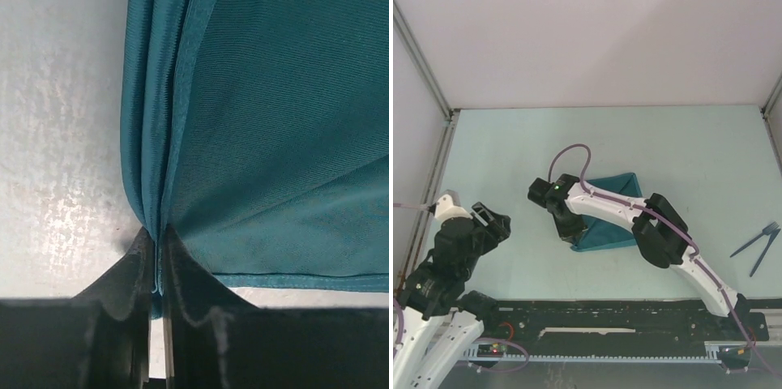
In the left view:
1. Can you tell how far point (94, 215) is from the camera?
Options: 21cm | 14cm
14cm
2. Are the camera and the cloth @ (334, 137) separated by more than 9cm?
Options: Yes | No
Yes
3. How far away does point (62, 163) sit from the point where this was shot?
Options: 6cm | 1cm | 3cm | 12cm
12cm
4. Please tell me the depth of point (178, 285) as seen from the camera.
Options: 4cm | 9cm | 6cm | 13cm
9cm
